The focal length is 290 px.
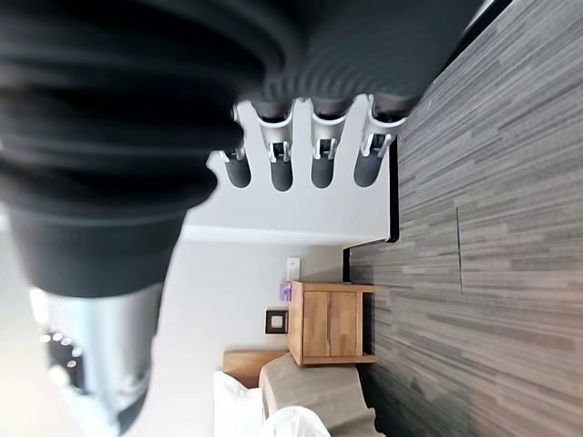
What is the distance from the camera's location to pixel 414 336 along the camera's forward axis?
116.3 centimetres

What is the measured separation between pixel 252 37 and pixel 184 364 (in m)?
1.77

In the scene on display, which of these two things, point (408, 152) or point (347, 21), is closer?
point (347, 21)

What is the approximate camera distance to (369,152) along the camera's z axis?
14.4 cm

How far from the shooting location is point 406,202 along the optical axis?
123.5cm

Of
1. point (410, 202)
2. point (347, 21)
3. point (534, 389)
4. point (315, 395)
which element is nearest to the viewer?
point (347, 21)

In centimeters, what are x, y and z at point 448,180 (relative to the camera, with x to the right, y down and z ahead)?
(59.3, -17.9, 100.4)

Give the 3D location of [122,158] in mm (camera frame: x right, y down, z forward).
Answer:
(-34, -16, 64)

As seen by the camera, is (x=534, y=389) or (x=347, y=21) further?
(x=534, y=389)

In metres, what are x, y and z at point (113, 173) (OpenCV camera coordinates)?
(-0.037, -0.013, 0.066)

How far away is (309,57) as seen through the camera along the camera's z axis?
0.07 m

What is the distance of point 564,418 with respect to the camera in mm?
631

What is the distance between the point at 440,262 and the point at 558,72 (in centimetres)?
61.4

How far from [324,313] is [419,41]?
143.5cm

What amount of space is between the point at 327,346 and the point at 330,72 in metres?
1.48

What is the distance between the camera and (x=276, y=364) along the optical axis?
1.51 meters

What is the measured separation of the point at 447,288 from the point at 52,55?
3.789 ft

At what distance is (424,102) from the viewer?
1.15 metres

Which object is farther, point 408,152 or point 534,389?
point 408,152

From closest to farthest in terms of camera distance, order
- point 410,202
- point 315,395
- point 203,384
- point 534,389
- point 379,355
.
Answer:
point 534,389, point 315,395, point 410,202, point 379,355, point 203,384

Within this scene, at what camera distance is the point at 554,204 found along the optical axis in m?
0.67

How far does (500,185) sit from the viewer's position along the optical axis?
0.81 metres

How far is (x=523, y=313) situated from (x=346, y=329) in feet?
2.63
